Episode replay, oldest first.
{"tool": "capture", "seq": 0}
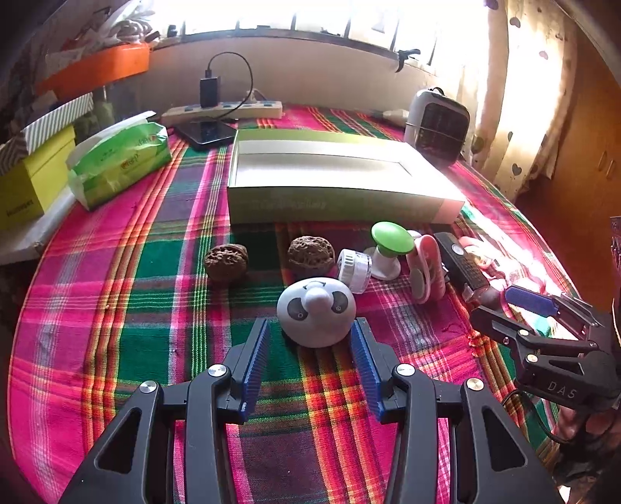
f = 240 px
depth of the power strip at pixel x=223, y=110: 37.5 cm
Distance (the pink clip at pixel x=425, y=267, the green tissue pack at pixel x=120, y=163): 32.0 cm
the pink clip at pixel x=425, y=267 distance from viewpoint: 15.4 cm
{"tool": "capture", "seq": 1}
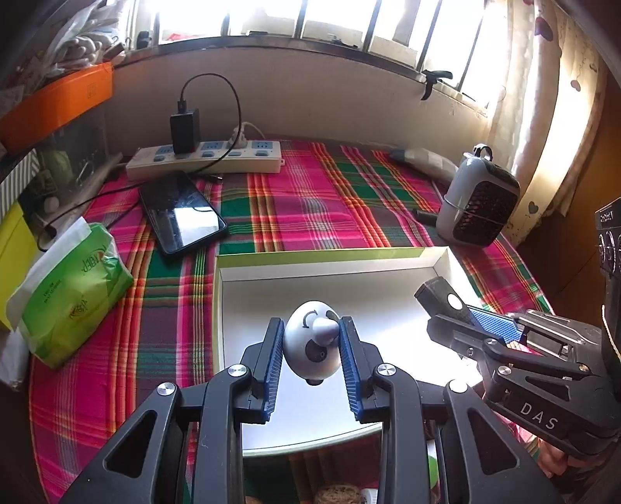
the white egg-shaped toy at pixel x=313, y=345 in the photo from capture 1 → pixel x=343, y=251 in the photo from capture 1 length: 11.1 cm
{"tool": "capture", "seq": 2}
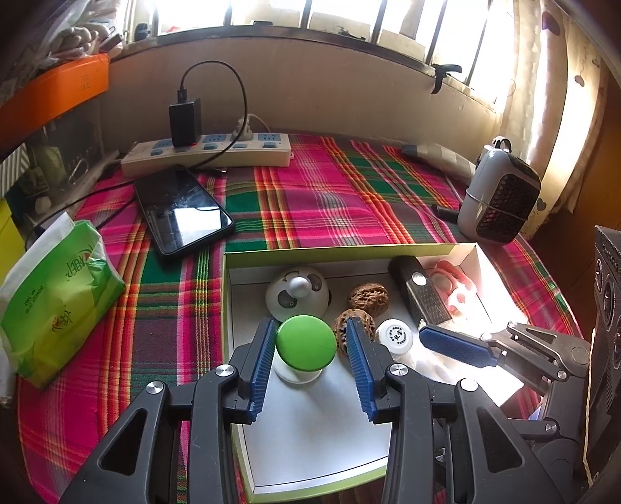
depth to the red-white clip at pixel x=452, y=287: 18.9 cm
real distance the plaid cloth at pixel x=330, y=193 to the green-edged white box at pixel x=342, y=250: 13.0 cm
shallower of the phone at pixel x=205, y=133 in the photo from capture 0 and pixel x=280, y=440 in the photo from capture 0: pixel x=280, y=440 in the photo from capture 0
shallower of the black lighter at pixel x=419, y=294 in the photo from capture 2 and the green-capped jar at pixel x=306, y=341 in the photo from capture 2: the green-capped jar
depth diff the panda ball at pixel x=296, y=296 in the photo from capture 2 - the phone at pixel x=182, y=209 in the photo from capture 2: -5.7 cm
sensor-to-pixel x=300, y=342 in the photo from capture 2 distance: 12.1 cm
